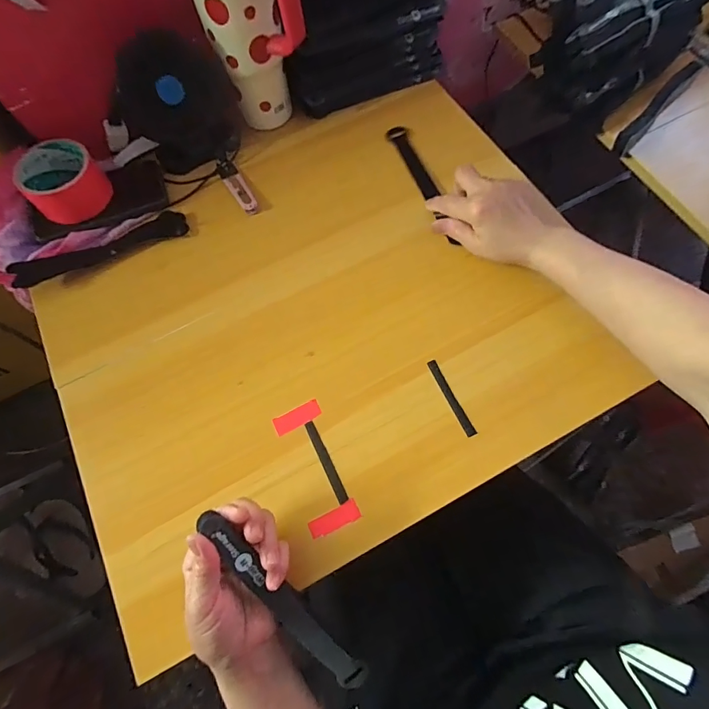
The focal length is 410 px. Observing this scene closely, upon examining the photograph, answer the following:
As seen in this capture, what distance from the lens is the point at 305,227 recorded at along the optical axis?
0.493m

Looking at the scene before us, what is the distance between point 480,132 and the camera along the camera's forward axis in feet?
1.760

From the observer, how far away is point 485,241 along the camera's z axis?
0.440 m

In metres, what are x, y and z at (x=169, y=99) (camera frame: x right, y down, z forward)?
(-0.212, -0.292, 0.470)

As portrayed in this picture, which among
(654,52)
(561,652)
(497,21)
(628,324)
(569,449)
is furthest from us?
(569,449)

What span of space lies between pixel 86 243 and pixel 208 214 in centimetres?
15.3

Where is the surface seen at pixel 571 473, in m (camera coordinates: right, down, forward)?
(0.460, 0.253, 0.870)

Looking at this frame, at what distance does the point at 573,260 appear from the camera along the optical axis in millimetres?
399

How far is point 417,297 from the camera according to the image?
0.443 meters

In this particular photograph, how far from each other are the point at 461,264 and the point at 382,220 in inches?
4.19

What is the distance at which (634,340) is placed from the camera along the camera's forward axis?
37.6 cm

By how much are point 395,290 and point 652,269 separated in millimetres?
235

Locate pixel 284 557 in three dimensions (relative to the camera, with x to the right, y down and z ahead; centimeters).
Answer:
(-5.7, 16.4, 33.2)

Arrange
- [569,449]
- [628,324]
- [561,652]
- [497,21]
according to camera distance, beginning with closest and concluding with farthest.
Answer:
[628,324], [561,652], [497,21], [569,449]

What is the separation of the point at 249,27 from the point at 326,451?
0.462 metres

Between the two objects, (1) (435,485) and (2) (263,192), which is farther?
(2) (263,192)

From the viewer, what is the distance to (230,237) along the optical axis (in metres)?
0.501

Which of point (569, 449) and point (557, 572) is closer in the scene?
point (557, 572)

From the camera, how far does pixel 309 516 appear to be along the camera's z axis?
0.384 m

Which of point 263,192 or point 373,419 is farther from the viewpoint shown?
point 263,192

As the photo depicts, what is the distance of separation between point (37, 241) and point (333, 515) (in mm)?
479

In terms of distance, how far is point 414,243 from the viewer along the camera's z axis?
1.535 ft

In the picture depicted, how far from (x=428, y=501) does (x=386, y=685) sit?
222 millimetres
